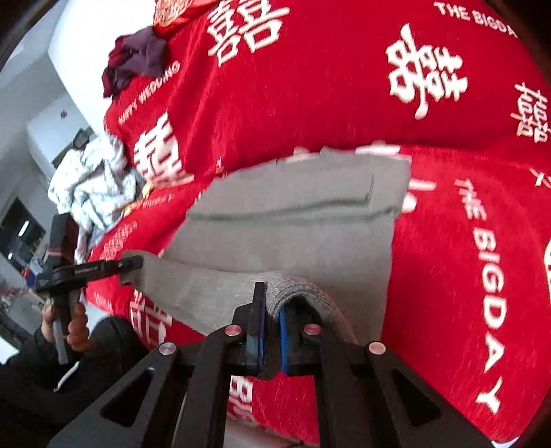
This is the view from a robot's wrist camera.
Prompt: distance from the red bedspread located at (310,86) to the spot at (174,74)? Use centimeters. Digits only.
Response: 48.0

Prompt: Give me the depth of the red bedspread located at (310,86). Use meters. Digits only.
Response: 0.373

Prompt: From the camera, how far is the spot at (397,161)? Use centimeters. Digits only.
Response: 32.4

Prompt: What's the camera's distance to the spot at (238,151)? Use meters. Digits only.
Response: 0.561

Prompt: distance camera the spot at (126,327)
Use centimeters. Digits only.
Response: 37.7

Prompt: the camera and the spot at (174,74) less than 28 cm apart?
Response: No.

